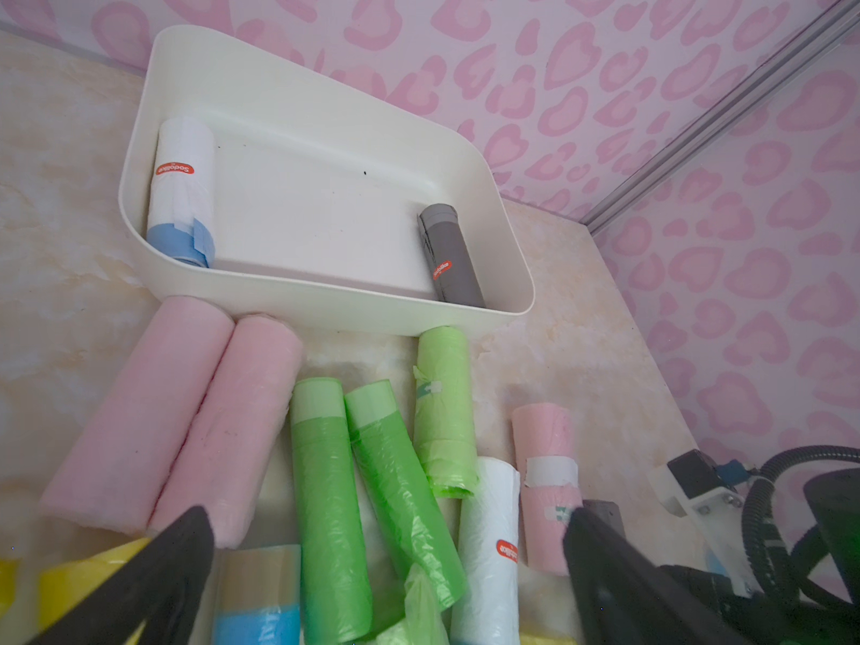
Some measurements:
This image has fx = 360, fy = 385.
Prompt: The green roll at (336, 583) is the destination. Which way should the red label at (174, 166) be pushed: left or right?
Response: right

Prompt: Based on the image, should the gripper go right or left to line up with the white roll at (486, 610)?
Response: right

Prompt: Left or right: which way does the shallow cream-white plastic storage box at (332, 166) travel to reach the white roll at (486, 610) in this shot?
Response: right

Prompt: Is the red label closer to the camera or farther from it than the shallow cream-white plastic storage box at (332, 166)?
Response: closer

